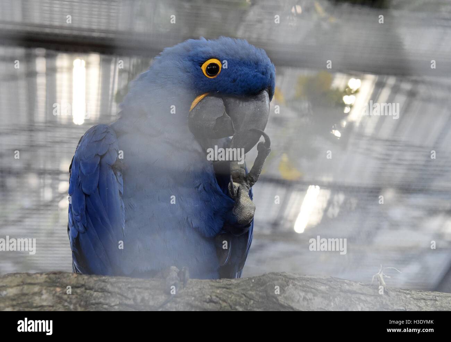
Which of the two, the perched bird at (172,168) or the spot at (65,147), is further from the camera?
spot at (65,147)
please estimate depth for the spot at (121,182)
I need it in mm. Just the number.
543
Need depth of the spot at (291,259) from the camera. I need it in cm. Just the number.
80.4
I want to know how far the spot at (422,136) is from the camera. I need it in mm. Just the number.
717
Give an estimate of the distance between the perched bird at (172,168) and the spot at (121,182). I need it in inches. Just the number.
2.3
